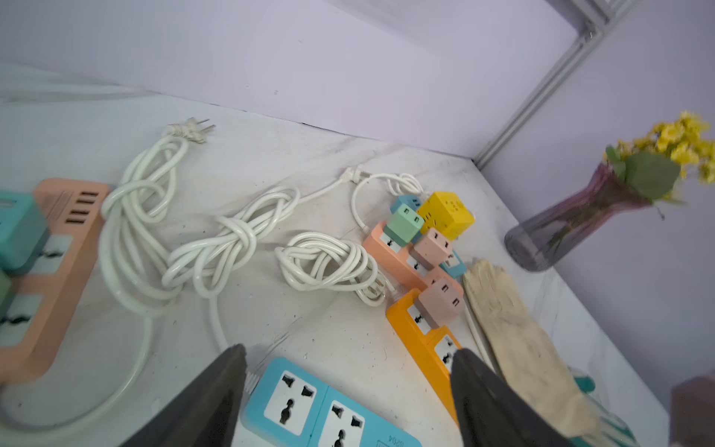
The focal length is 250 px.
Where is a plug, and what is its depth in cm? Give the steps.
Location: (430, 250)
Opposite edges: (421, 263), (443, 236)
Size in pixels = √((443 − 421)² + (263 − 236)²) = 35 px
Actual size ≈ 4.9 cm
Depth = focal length × actual size / size in pixels = 250 × 4.9 / 35 = 35.0 cm
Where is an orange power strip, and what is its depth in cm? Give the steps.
Location: (433, 345)
Opposite edges: (419, 366), (457, 341)
Size in pixels = √((457 − 419)² + (366 − 341)²) = 45 px
Actual size ≈ 5.7 cm
Depth = focal length × actual size / size in pixels = 250 × 5.7 / 45 = 31.7 cm
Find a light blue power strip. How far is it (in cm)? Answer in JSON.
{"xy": [296, 412], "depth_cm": 20.6}
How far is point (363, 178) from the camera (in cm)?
48.4
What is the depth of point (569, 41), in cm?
58.8
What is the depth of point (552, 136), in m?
0.648
